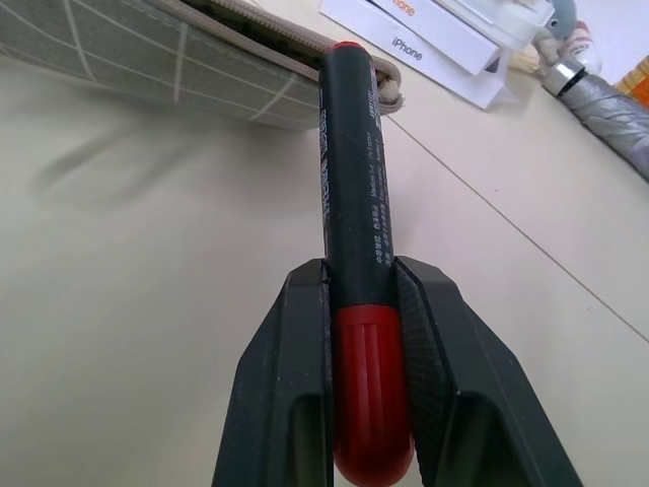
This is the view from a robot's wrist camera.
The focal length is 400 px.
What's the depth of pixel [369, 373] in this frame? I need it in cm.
7.5
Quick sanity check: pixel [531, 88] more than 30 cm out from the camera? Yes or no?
yes
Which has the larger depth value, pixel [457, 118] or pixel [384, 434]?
pixel [457, 118]
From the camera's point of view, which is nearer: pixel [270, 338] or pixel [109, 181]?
pixel [270, 338]
